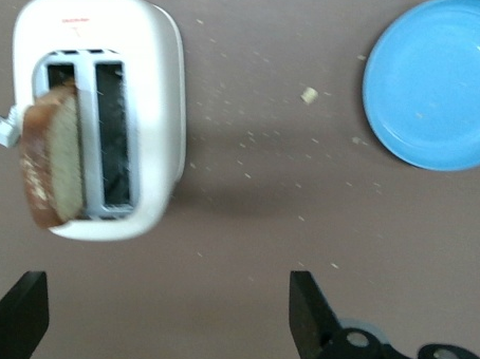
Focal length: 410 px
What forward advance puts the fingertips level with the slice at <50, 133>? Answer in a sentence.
Counting only the direction the gripper points, the slice at <50, 133> is ahead of the jaw tips by 13.1 cm.
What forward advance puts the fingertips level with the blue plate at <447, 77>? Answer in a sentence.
Counting only the direction the gripper points, the blue plate at <447, 77> is ahead of the jaw tips by 31.9 cm.
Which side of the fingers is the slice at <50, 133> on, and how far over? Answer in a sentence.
The left/right displacement of the slice at <50, 133> relative to the tool tip is 9.4 cm to the left.
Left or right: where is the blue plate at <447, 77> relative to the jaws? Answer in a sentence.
With respect to the fingers, the blue plate at <447, 77> is located on the right.
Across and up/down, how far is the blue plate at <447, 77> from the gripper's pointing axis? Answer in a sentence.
In the gripper frame, pointing the fingers straight at the blue plate at <447, 77> calls for a shift of 30.3 cm to the right and 9.0 cm up.
